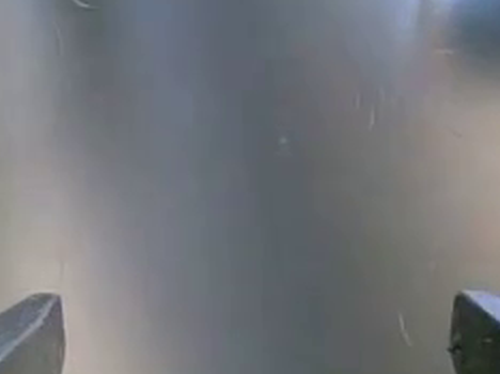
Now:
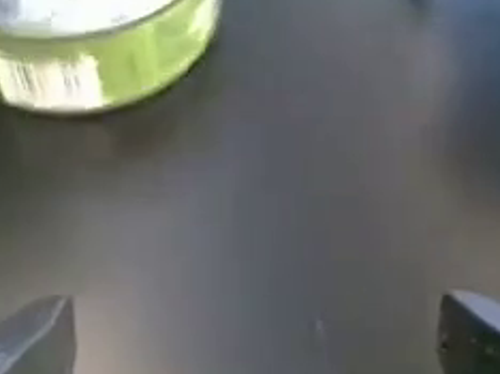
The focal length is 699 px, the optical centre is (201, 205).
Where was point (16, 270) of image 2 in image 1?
[204, 64]
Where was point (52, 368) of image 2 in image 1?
on the gripper
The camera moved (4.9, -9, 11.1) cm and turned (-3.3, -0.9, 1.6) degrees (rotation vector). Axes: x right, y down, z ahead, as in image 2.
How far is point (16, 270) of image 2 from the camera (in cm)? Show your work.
Match in image 1: (204, 64)
Lens distortion: small
With the camera's turn undone = (204, 64) rotated by (3.3, 0.9, -1.6) degrees = (211, 21)
Disparity in y = 21 - 270 = -249 px
Pixels from centre = 21 - 205 = -184 px
Depth = (focal length * move down - pixels from centre * move ahead) / disparity = (699 * (-9) - (-184) * 11.1) / (-249) = (-6291 - (-2042.4)) / (-249) = -4248.6 / (-249) = 17.1 cm
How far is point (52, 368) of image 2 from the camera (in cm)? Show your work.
Match in image 1: it moves with the camera, so can't triangulate
Depth by eye: about 9.2 cm
